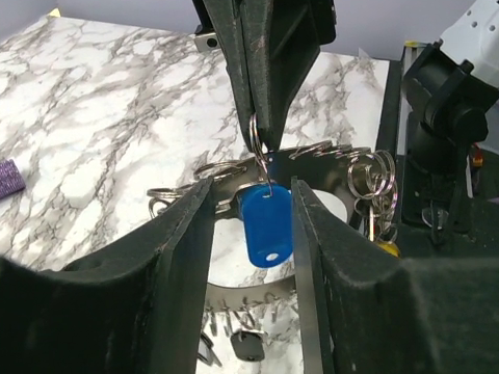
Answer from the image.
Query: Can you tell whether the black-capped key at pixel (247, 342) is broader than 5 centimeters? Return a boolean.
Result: false
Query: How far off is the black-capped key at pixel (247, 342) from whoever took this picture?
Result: 32.9 centimeters from the camera.
